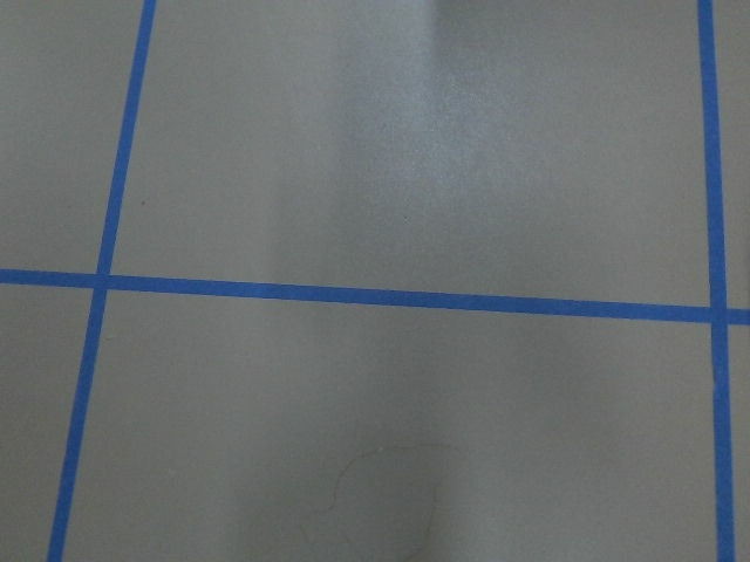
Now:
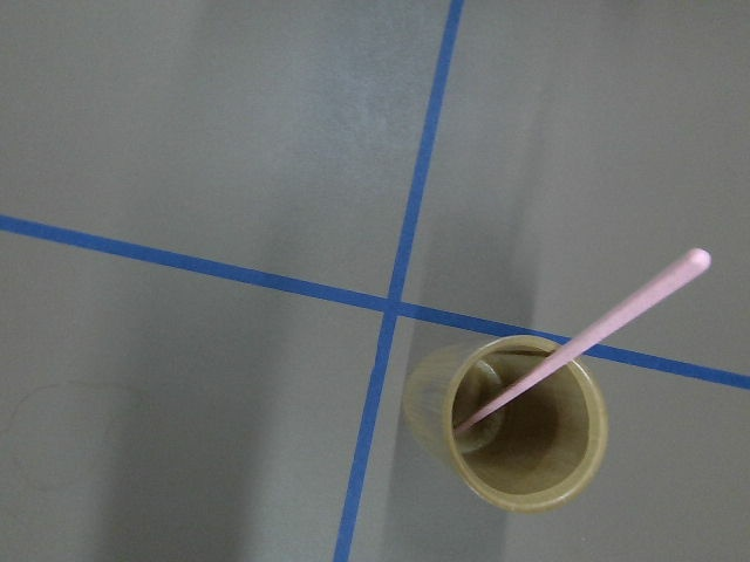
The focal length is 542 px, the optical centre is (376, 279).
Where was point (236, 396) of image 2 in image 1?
[563, 441]
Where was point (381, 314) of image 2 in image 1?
[707, 325]
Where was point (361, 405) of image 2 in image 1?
[709, 434]
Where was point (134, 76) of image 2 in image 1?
[381, 119]
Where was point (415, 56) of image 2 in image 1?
[673, 33]
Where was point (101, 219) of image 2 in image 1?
[380, 271]
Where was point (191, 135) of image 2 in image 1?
[452, 167]
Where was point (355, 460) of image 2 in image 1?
[718, 499]
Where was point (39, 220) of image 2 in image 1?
[320, 283]
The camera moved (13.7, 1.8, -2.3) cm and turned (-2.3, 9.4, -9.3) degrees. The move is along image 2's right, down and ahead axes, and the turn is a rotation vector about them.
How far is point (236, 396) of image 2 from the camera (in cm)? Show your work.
In image 1: (563, 441)
Lens distortion: small
Corrected for the turn = (563, 441) rotated by (2.3, -9.4, 9.3) degrees = (442, 432)
Disparity in x = 442 - 236 = 206 px
Pixels from centre = 442 - 376 = 66 px
Depth = (focal length * move right - pixels from centre * move ahead) / disparity = (542 * 13.7 - 66 * (-2.3)) / 206 = (7425.4 - (-151.8)) / 206 = 7577.2 / 206 = 36.8 cm
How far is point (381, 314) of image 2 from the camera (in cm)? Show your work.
In image 1: (707, 325)
Lens distortion: small
Corrected for the turn = (707, 325) rotated by (2.3, -9.4, 9.3) degrees = (586, 342)
Disparity in x = 586 - 381 = 205 px
Pixels from centre = 586 - 376 = 210 px
Depth = (focal length * move right - pixels from centre * move ahead) / disparity = (542 * 13.7 - 210 * (-2.3)) / 205 = (7425.4 - (-483)) / 205 = 7908.4 / 205 = 38.6 cm
